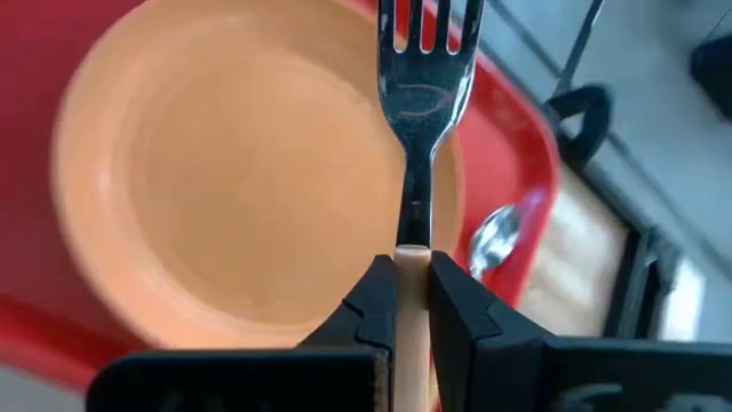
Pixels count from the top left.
The spot at pixel x=690, y=117 has a depth from the camera of 240 centimeters.
Of the plate at x=230, y=172 and the fork at x=426, y=69, the one nearer the lens is the fork.
The depth of the spot at pixel x=256, y=20 is 25 centimeters.
Of the spot at pixel x=692, y=108 and the spot at pixel x=410, y=311, the more remote from the camera is the spot at pixel x=692, y=108.
From the viewpoint of this photo, the spot at pixel x=278, y=222 is 26 centimeters away.
Of the spot at pixel x=262, y=267 and the spot at pixel x=655, y=113, the one sitting further away is the spot at pixel x=655, y=113.
